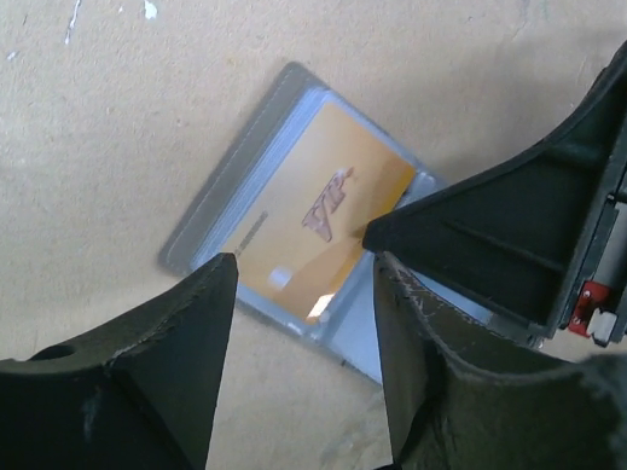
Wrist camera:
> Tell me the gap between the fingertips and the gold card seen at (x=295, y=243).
5.7 cm.
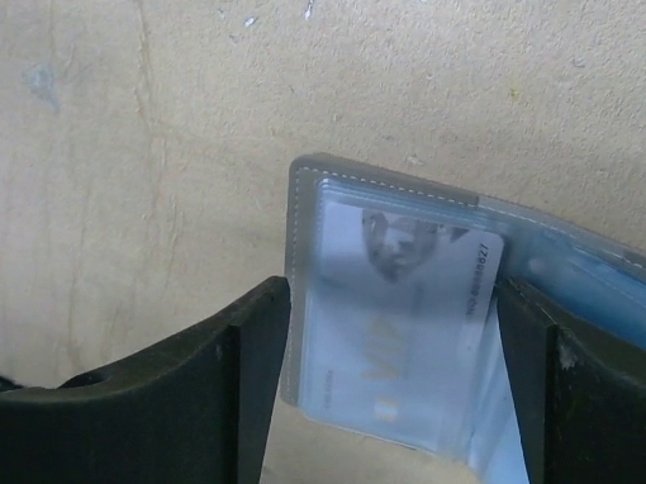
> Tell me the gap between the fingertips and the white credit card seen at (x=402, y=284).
0.5 cm.
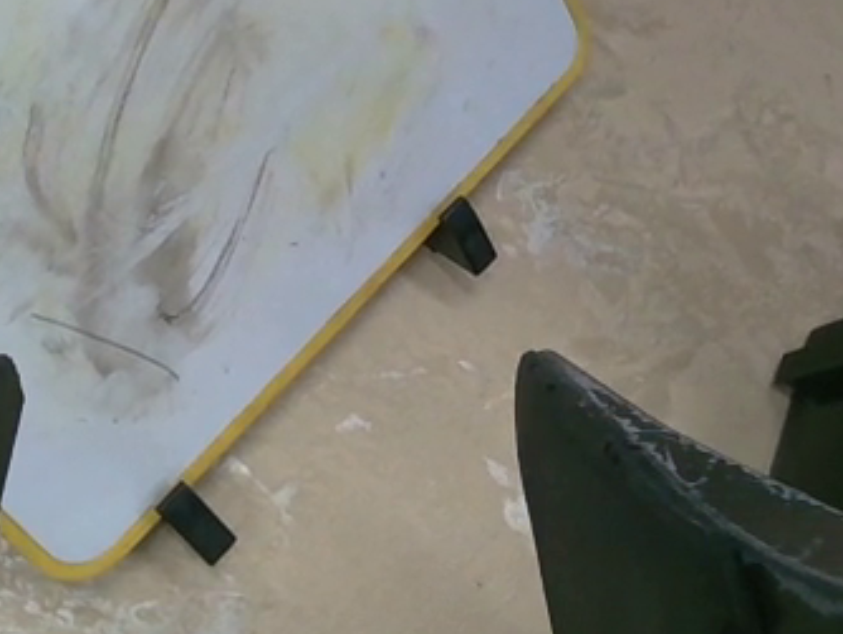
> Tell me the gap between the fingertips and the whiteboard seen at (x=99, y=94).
17.7 cm.
